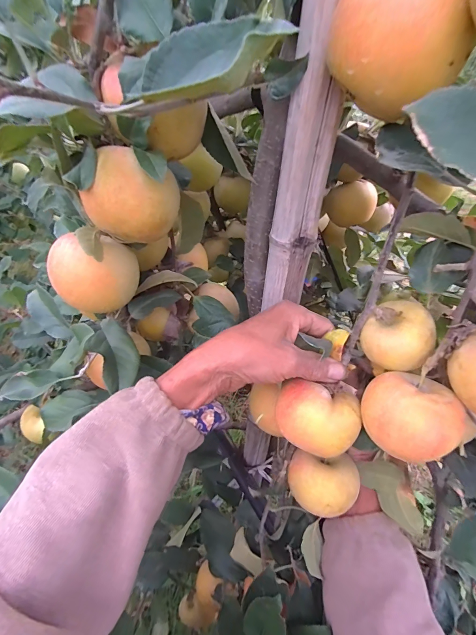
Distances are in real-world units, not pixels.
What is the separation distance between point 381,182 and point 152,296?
0.25 metres

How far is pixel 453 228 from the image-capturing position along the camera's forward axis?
23.7 cm

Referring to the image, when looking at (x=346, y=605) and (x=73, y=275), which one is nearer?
(x=73, y=275)

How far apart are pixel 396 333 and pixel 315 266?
25.73 inches

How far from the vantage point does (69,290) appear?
10.02 inches

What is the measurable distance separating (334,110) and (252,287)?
0.617ft

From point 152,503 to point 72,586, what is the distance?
6.9 centimetres

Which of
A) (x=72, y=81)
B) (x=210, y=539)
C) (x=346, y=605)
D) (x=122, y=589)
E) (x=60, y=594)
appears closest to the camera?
(x=72, y=81)

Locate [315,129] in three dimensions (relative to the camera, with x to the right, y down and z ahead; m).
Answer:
(0.055, -0.134, 0.224)

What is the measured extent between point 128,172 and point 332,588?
422 mm

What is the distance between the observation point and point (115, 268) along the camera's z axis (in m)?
0.26

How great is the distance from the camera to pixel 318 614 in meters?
0.33

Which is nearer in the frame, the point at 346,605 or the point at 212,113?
the point at 212,113

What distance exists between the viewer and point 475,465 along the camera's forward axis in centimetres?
32.4

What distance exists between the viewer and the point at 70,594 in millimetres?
210

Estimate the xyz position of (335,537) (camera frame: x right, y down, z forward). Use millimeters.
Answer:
(104, 235, 337)

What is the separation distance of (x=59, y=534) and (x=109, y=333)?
0.552 feet

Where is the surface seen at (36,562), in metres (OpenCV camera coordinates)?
(-0.126, 0.153, 0.197)

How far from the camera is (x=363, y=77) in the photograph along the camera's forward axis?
16.0cm

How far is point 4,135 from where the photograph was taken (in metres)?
0.21

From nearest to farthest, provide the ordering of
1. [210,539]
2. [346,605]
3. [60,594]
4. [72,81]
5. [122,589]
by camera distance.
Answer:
[72,81] → [60,594] → [122,589] → [346,605] → [210,539]

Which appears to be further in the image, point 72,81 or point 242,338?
point 242,338

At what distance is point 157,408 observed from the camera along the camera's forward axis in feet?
0.76
